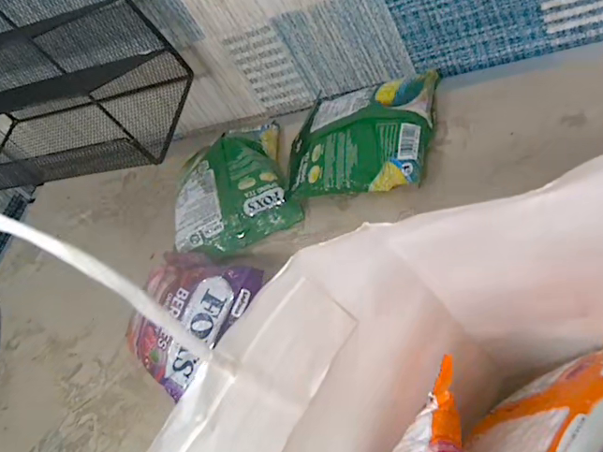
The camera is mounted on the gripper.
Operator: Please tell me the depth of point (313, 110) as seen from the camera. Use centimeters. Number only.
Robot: 68.0
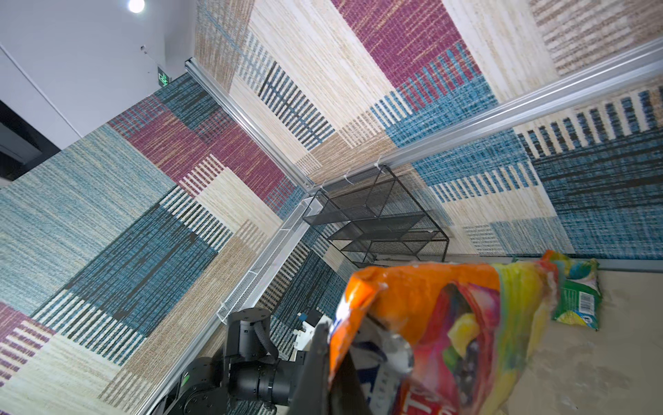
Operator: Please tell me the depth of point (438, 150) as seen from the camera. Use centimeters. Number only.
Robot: 45.9
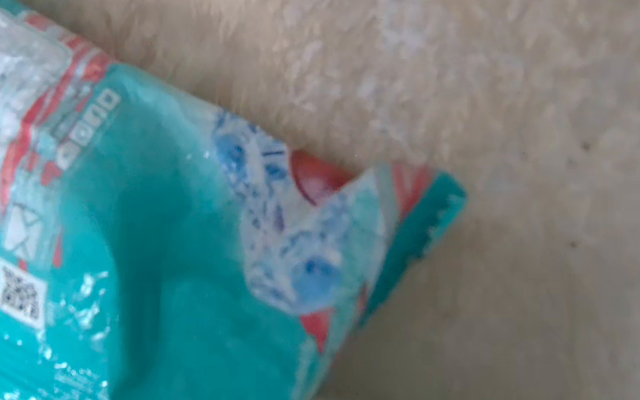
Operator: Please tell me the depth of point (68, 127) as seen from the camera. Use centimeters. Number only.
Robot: 7.8
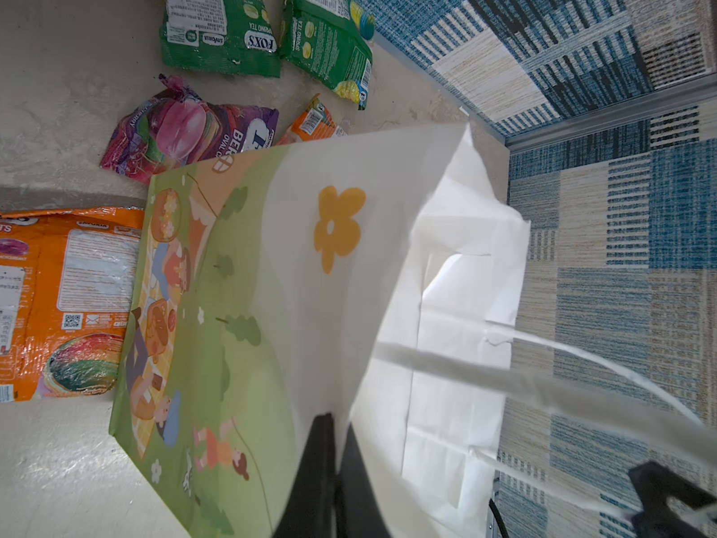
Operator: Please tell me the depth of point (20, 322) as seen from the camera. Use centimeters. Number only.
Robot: 19.7
